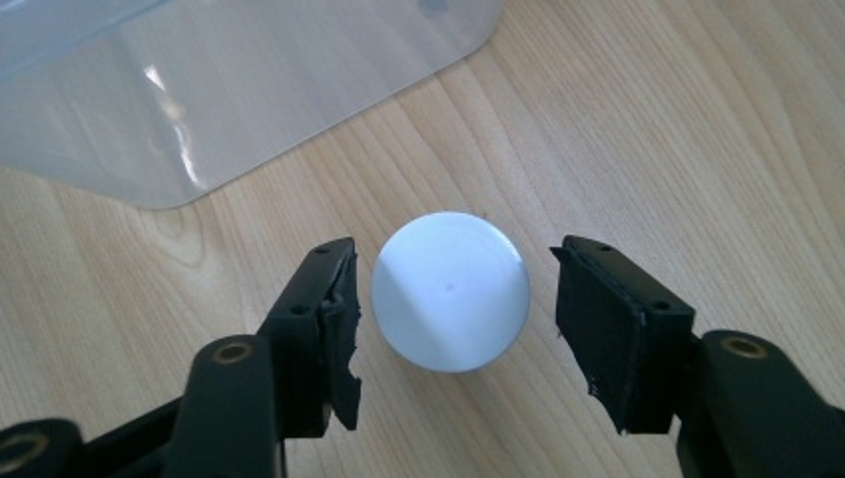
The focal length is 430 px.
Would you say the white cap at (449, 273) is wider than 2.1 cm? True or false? True.
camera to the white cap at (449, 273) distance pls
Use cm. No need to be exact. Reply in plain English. Its depth is about 11 cm.
